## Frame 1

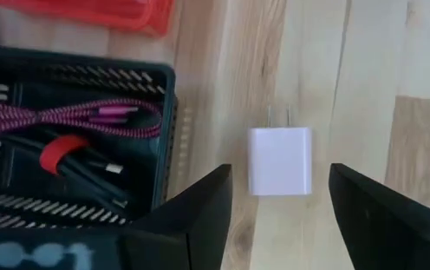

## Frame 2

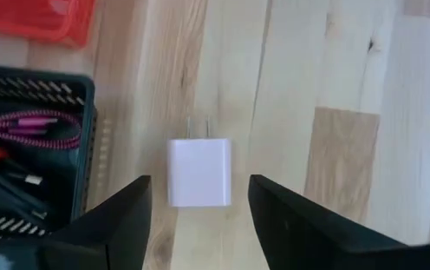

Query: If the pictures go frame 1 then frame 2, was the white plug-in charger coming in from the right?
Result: yes
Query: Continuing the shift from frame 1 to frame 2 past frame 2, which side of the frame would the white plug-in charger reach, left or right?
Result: left
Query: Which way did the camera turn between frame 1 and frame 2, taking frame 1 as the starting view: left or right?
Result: right
